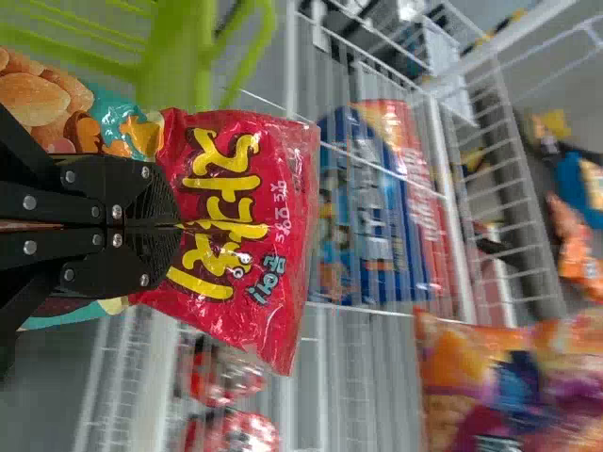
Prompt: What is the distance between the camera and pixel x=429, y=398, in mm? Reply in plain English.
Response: The distance between the lens and pixel x=429, y=398 is 330 mm.

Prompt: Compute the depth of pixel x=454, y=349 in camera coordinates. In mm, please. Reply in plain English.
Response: Seen from the camera, pixel x=454, y=349 lies at a depth of 328 mm.

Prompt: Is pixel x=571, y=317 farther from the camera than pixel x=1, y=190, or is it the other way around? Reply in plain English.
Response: Of pixel x=571, y=317 and pixel x=1, y=190, the camera is farther from pixel x=571, y=317.

